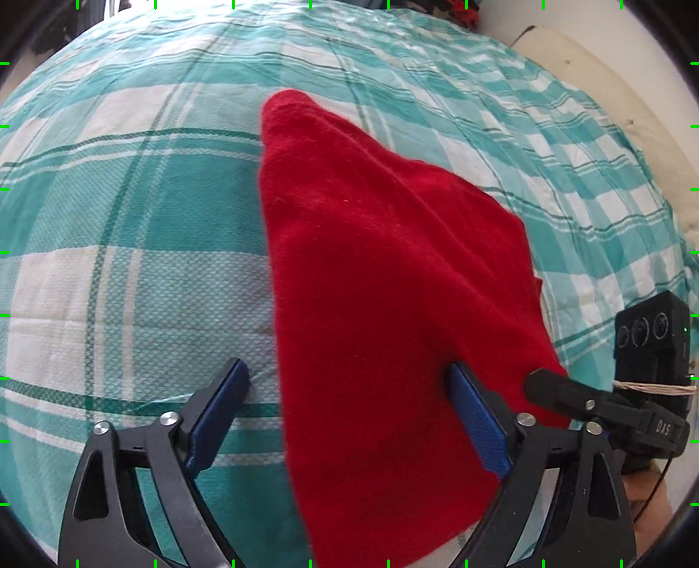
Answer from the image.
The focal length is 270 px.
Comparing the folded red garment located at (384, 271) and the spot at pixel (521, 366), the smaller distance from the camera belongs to the folded red garment located at (384, 271).
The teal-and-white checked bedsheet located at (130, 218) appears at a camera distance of 10.8 cm.
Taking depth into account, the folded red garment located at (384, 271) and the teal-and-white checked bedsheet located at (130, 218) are 13.5 cm apart.
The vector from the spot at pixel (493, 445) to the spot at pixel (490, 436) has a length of 0.4 cm.
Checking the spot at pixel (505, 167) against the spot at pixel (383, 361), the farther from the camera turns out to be the spot at pixel (505, 167).
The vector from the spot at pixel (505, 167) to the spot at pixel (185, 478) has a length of 41.8 cm.
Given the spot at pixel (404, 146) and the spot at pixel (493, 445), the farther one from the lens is the spot at pixel (404, 146).
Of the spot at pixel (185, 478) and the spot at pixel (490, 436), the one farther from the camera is the spot at pixel (490, 436).
